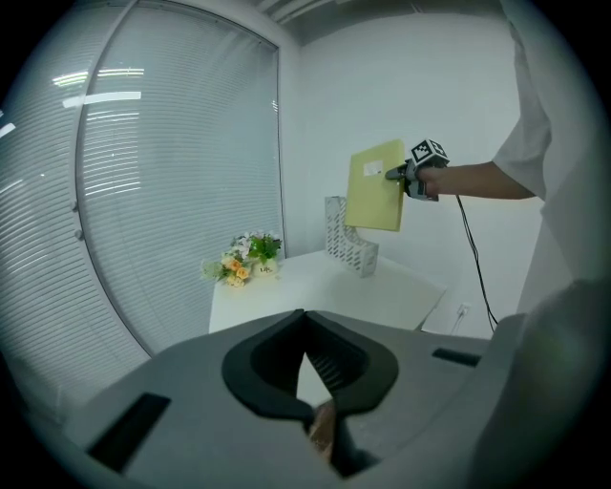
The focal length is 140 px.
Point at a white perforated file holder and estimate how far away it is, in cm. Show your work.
Location: (349, 249)
Edges: (324, 208), (371, 275)
Apparent size = sqrt((371 - 324)**2 + (275 - 208)**2) = 82 px
Actual size ~ 37.7 cm
Distance from the camera = focal length * actual size / apparent size = 140 * 37.7 / 82 = 64.4 cm
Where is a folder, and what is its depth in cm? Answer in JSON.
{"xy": [375, 187], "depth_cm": 47.7}
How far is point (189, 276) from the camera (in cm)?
60.9
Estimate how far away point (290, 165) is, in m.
0.990
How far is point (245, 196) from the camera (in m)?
0.800
